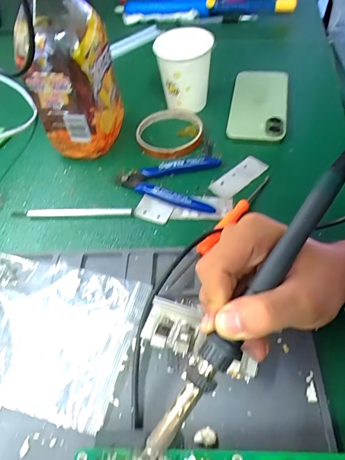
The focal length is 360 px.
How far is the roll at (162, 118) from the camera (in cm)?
45.0
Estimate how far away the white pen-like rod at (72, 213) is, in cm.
38.5
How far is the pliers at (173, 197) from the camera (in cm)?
39.7
